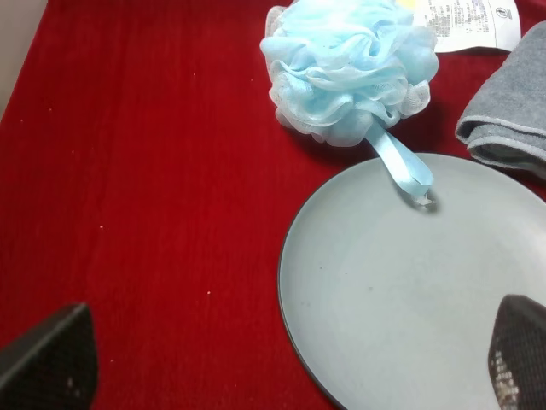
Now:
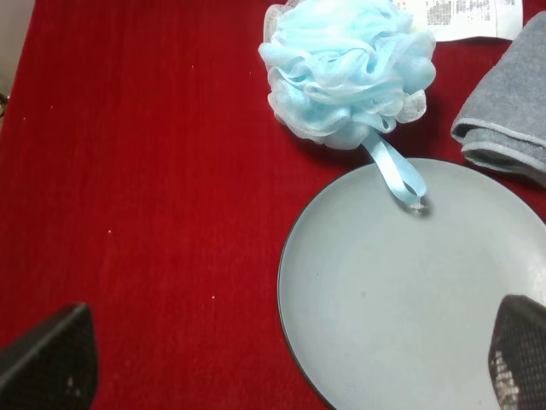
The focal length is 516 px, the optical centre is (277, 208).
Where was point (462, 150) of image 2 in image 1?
[468, 148]
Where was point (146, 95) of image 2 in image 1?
[146, 99]
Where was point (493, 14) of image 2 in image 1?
[491, 26]
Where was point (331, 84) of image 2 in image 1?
[334, 67]
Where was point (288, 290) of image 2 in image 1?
[289, 283]
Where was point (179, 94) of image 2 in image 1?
[180, 98]
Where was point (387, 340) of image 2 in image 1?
[397, 337]
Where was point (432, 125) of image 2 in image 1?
[436, 129]
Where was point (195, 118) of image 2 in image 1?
[195, 120]
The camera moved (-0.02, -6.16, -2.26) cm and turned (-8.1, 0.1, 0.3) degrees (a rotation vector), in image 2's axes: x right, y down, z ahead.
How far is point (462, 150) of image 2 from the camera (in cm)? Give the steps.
In image 1: (468, 148)
Lens distortion: small
With the camera's turn undone = (468, 148) rotated by (8.1, -0.1, -0.3) degrees = (472, 71)
Shift in y = 71 - 150 = -79 px
Pixels from centre = 71 - 208 = -137 px
Depth = (focal length * move down - pixels from centre * move ahead) / shift = (516 * (-6.16) - (-137) * (-2.26)) / (-79) = (-3178.56 - 309.62) / (-79) = -3488.18 / (-79) = 44.2 cm
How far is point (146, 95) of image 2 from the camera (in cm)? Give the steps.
In image 1: (146, 99)
Lens distortion: small
With the camera's turn undone = (146, 99) rotated by (8.1, -0.1, -0.3) degrees = (139, 21)
Shift in y = 21 - 95 = -74 px
Pixels from centre = 21 - 208 = -187 px
Depth = (focal length * move down - pixels from centre * move ahead) / shift = (516 * (-6.16) - (-187) * (-2.26)) / (-74) = (-3178.56 - 422.62) / (-74) = -3601.18 / (-74) = 48.7 cm
